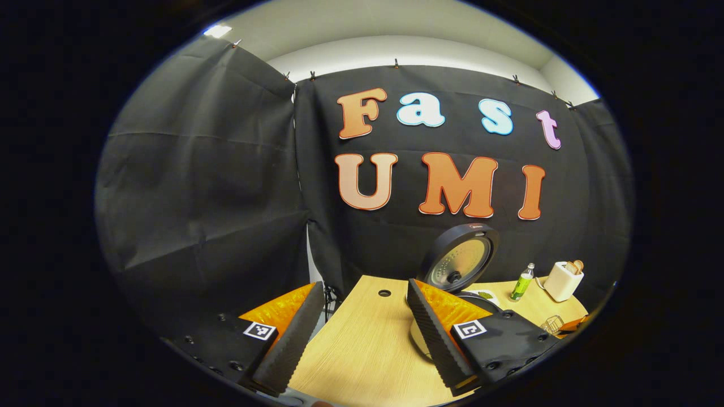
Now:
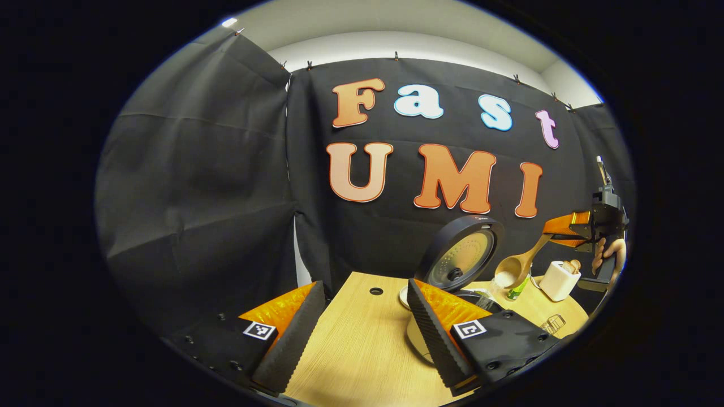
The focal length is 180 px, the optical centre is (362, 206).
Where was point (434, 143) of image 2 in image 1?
[437, 152]
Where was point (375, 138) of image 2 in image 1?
[380, 148]
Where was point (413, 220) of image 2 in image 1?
[418, 226]
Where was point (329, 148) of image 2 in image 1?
[337, 159]
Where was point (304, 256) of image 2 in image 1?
[316, 261]
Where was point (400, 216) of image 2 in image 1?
[406, 222]
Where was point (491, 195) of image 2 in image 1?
[493, 199]
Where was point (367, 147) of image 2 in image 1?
[373, 157]
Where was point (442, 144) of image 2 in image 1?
[444, 152]
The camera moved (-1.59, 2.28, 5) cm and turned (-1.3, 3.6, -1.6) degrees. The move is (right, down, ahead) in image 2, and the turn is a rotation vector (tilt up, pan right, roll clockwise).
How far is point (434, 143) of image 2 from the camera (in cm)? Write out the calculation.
In image 1: (437, 152)
Lens distortion: too large to triangulate
Depth by eye ≈ 71.8 cm
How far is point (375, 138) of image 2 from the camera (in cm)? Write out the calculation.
In image 1: (380, 148)
Lens distortion: too large to triangulate
Depth by eye ≈ 78.7 cm
